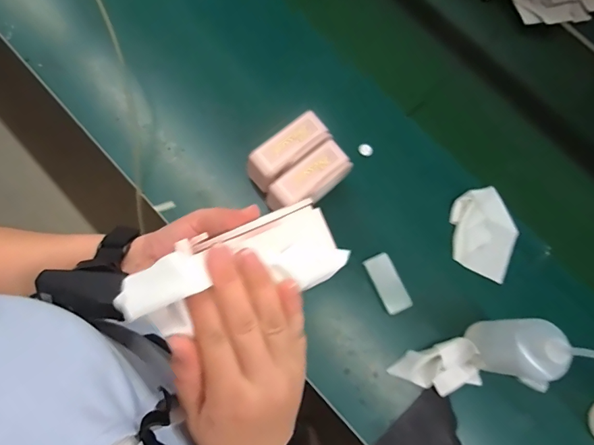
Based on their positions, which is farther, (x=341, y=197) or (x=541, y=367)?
(x=341, y=197)

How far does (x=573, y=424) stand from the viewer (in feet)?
2.291

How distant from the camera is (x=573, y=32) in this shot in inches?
32.77

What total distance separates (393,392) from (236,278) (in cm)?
49.3

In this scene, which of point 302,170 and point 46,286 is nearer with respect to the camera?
point 46,286

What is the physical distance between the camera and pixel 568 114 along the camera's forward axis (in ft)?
2.935

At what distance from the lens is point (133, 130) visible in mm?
710

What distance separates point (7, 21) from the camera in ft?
2.502

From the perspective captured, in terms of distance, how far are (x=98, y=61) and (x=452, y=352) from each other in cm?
88.0

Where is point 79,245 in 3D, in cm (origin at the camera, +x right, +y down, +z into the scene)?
(-18.1, 1.9, 34.5)

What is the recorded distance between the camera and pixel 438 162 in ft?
2.441

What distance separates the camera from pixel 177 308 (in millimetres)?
248

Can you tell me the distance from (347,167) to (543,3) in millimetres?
567

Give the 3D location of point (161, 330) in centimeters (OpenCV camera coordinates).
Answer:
(-8.1, 6.4, 24.9)

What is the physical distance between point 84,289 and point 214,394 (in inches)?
5.36

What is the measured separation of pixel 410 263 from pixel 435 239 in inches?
2.30

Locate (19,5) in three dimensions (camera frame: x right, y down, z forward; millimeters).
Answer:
(-512, -401, 758)

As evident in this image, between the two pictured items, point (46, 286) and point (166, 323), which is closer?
point (166, 323)

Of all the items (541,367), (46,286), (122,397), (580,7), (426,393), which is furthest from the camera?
(580,7)

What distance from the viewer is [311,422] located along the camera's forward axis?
121.3 cm

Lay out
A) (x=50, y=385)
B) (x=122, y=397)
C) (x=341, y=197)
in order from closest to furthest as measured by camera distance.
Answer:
(x=50, y=385) < (x=122, y=397) < (x=341, y=197)

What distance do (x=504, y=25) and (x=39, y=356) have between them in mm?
940

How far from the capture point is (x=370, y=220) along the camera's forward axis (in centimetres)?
75.0
